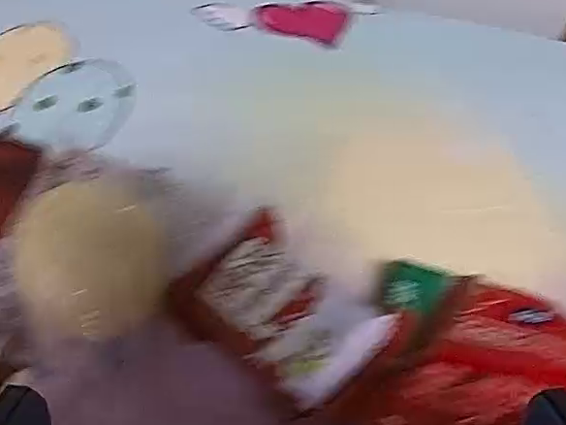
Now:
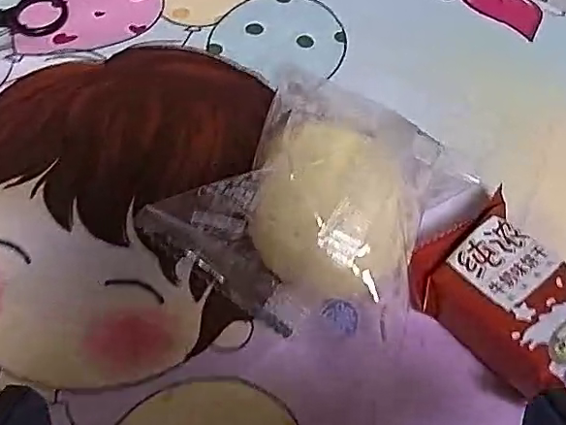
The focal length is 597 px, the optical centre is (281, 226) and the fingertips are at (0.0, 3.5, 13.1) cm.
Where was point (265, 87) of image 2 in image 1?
[43, 159]
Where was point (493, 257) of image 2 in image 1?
[243, 281]
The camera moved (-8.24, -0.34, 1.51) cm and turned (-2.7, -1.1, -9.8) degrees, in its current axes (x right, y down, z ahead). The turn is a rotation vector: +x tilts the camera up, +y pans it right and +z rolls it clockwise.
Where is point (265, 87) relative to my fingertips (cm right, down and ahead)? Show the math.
In image 1: (43, 159)
Lens distortion: large, but it mostly cancels out here
Without the rotation = (43, 159) rotated by (2.7, 1.1, 9.8) degrees = (72, 92)
Disparity in x = 72 - 265 = -193 px
Pixels from centre = 72 - 281 = -209 px
Depth = (focal length × move right - pixels from centre × move ahead) / disparity = (597 × (-8.24) - (-209) × 1.51) / (-193) = (-4919.28 - (-315.59)) / (-193) = -4603.69 / (-193) = 23.9 cm
Right of the camera ≈ -0.7 cm
Down from the camera ≈ -5.7 cm
From the fingertips = (right, down, depth) - fingertips = (-0.7, -5.7, 23.9) - (0.0, 3.5, 13.1) = (-0.7, -9.2, 10.8) cm
Is that point where the fingertips would close? no
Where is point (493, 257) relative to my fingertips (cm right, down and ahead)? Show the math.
In image 1: (243, 281)
Lens distortion: small
Without the rotation = (243, 281) rotated by (2.7, 1.1, 9.8) degrees = (248, 247)
Disparity in x = 248 - 493 = -245 px
Pixels from centre = 248 - 281 = -33 px
Depth = (focal length × move right - pixels from centre × move ahead) / disparity = (597 × (-8.24) - (-33) × 1.51) / (-245) = (-4919.28 - (-49.83)) / (-245) = -4869.45 / (-245) = 19.9 cm
Right of the camera ≈ 7.4 cm
Down from the camera ≈ 1.1 cm
From the fingertips = (right, down, depth) - fingertips = (7.4, 1.1, 19.9) - (0.0, 3.5, 13.1) = (7.4, -2.4, 6.8) cm
Is that point where the fingertips would close? no
